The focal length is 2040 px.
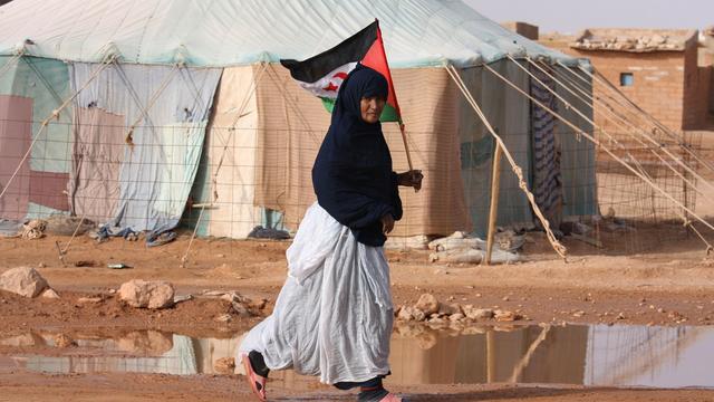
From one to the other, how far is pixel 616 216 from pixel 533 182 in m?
4.34

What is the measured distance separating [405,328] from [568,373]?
6.63 feet

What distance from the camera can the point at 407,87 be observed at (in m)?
20.3

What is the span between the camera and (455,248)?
19.0m

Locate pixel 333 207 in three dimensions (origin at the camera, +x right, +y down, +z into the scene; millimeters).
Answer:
(-104, 27, 8833)

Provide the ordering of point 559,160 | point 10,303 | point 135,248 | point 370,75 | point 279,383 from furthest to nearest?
point 559,160, point 135,248, point 10,303, point 279,383, point 370,75

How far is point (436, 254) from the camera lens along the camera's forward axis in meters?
19.1

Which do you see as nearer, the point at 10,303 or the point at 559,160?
the point at 10,303

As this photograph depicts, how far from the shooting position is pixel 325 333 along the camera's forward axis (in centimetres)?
874

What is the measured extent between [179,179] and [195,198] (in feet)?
0.86

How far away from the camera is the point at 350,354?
28.8ft

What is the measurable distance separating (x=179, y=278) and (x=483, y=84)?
5.58 meters

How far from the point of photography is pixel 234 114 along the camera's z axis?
2077 cm

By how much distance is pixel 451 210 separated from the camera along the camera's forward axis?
20277mm

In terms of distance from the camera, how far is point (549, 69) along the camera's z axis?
22771mm

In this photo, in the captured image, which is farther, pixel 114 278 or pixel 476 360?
pixel 114 278

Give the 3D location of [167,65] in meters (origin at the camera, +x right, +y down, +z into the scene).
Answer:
(-1.95, -1.40, 21.02)

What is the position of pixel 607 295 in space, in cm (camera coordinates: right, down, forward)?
(194, 73, 1583)

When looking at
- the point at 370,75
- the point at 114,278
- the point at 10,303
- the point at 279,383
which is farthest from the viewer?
the point at 114,278

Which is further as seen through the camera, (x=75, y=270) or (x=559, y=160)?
(x=559, y=160)

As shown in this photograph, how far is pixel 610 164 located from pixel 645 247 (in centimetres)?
1370

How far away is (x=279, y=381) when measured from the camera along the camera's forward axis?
10.7 metres

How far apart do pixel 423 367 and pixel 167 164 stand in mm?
9569
